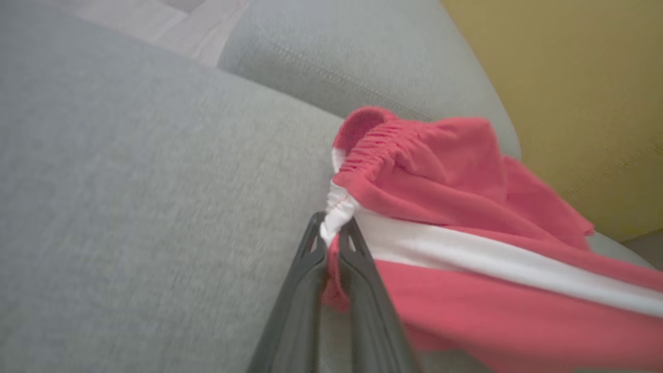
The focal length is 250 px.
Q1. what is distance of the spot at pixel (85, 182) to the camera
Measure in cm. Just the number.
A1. 10.7

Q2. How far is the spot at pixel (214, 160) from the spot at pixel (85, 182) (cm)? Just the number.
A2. 5.6

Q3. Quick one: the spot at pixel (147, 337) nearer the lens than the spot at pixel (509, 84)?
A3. Yes.

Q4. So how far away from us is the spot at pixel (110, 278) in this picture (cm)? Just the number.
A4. 9.1

